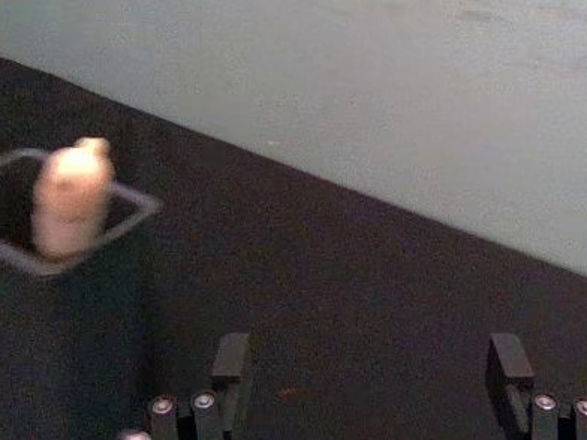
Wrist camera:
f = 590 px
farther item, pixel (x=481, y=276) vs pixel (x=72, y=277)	pixel (x=481, y=276)
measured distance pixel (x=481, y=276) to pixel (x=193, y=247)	20.4 cm
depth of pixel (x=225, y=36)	49.8 cm
